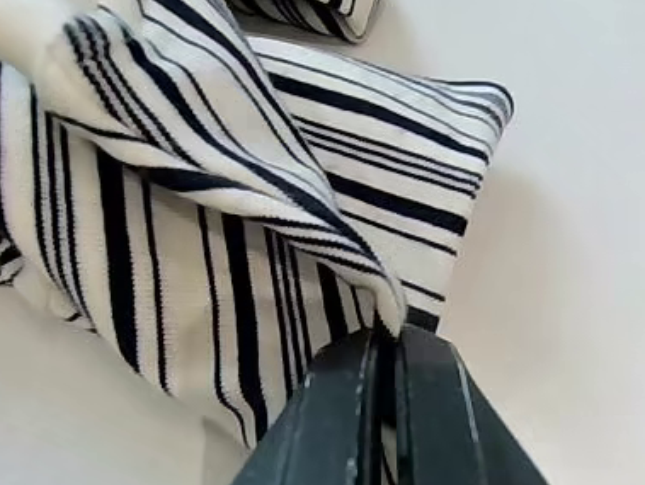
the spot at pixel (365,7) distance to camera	197 mm
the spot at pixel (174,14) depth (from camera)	119 mm
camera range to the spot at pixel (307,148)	120 mm
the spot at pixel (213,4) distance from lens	128 mm
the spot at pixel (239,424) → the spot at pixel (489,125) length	102 mm
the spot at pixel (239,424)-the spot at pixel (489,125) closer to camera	the spot at pixel (239,424)
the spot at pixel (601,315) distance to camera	130 mm
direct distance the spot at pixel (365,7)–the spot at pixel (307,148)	101 mm
